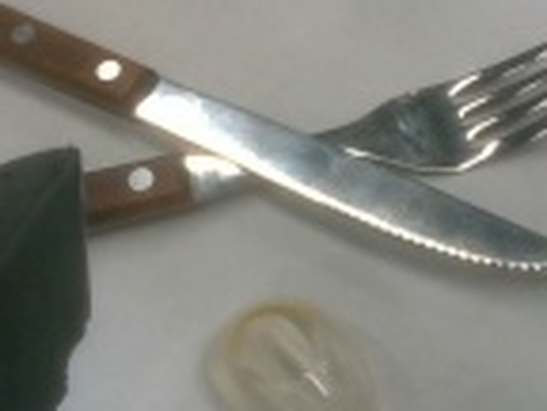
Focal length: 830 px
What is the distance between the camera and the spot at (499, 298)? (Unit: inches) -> Somewhere near 7.0 inches.
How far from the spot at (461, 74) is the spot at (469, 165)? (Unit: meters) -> 0.027 meters
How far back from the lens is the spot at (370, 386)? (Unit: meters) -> I'd say 0.170 meters.
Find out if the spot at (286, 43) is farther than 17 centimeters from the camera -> yes
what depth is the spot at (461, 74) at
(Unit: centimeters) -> Depth: 20.5 centimeters.
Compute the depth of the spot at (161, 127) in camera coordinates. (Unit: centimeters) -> Depth: 19.7 centimeters.
